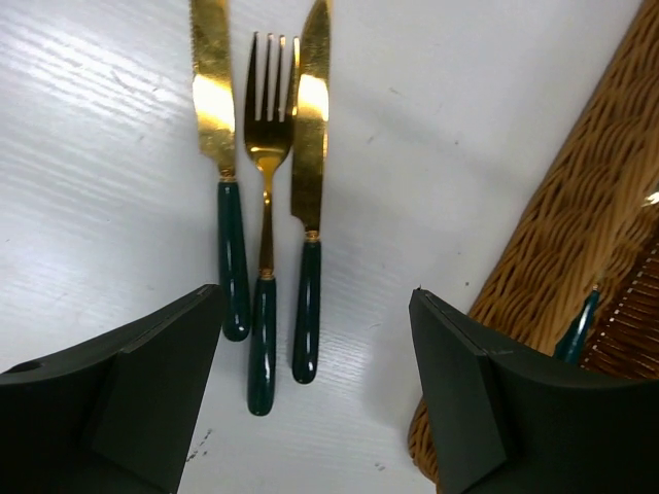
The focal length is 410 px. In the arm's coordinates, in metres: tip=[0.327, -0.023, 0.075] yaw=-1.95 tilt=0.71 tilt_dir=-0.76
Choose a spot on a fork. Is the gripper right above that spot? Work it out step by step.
Fork: pixel (266, 155)
Where the gripper would land: (280, 255)
Gap right in the image ≈ -0.006 m
Gap up in the image ≈ 0.050 m
Image right, in the arm's axes = (cos(yaw), sin(yaw)) = (cos(-1.95), sin(-1.95)) = (-0.370, -0.929)
Image up, in the arm's axes = (-sin(yaw), cos(yaw)) = (0.929, -0.370)
Move = gap right × image right + gap up × image up = -0.006 × (-0.370, -0.929) + 0.050 × (0.929, -0.370) = (0.049, -0.013) m
New position = tip + move = (0.327, -0.023) + (0.049, -0.013) = (0.376, -0.036) m
Distance to move = √(0.049² + (-0.013)²) = 0.051 m
Lined up (within 0.02 m)? 0.051 ≥ 0.02, so no
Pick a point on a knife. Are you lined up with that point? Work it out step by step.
Knife: pixel (218, 155)
Where the gripper would land: (280, 255)
Gap right in the image ≈ -0.028 m
Gap up in the image ≈ 0.050 m
Image right, in the arm's axes = (cos(yaw), sin(yaw)) = (cos(-1.95), sin(-1.95)) = (-0.370, -0.929)
Image up, in the arm's axes = (-sin(yaw), cos(yaw)) = (0.929, -0.370)
Move = gap right × image right + gap up × image up = -0.028 × (-0.370, -0.929) + 0.050 × (0.929, -0.370) = (0.057, 0.008) m
New position = tip + move = (0.327, -0.023) + (0.057, 0.008) = (0.384, -0.015) m
Distance to move = √(0.057² + 0.008²) = 0.058 m
Lined up (within 0.02 m)? 0.058 ≥ 0.02, so no
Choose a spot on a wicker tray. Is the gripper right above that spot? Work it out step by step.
Wicker tray: pixel (556, 237)
Where the gripper would land: (280, 255)
Gap right in the image ≈ 0.146 m
Gap up in the image ≈ 0.009 m
Image right, in the arm's axes = (cos(yaw), sin(yaw)) = (cos(-1.95), sin(-1.95)) = (-0.370, -0.929)
Image up, in the arm's axes = (-sin(yaw), cos(yaw)) = (0.929, -0.370)
Move = gap right × image right + gap up × image up = 0.146 × (-0.370, -0.929) + 0.009 × (0.929, -0.370) = (-0.046, -0.139) m
New position = tip + move = (0.327, -0.023) + (-0.046, -0.139) = (0.281, -0.162) m
Distance to move = √((-0.046)² + (-0.139)²) = 0.146 m
Lined up (within 0.02 m)? 0.146 ≥ 0.02, so no
